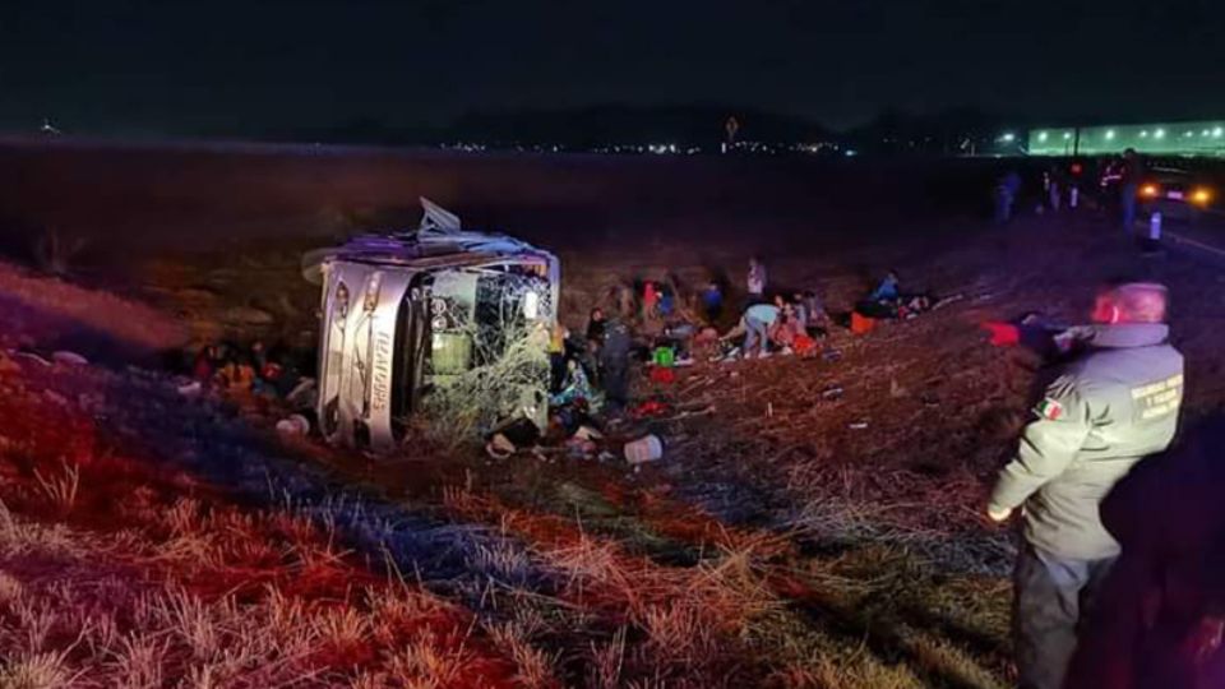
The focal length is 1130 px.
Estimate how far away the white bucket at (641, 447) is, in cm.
1075.0
